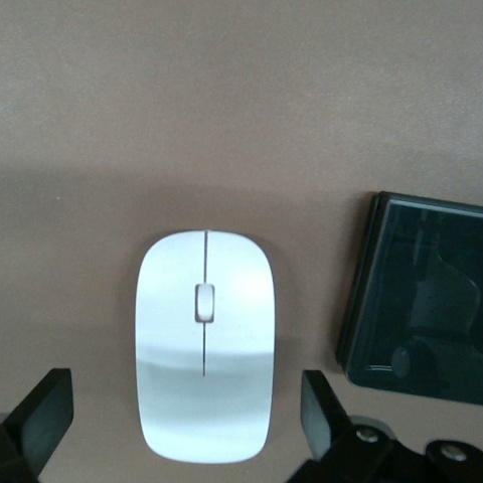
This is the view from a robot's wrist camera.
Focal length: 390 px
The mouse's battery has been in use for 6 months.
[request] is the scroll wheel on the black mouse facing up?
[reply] The scroll wheel is facing up, but the mouse is white, not black.
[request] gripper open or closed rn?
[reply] Open, jaws apart
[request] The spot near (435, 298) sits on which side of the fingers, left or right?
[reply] Right.
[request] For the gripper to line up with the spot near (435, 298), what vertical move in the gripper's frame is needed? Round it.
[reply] 4 centimetres up.
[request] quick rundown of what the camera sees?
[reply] A white computer mouse lies on a plain brownish-grey surface, between two dark gripper jaws at the bottom of the frame. On the right, partly cut off, is a dark, glossy, box-like object with reflections on its top.
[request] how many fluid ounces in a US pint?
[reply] 16 fluid ounces
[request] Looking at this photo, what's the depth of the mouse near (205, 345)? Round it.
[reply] Roughly 15 centimetres.
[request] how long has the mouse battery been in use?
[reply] 6 months
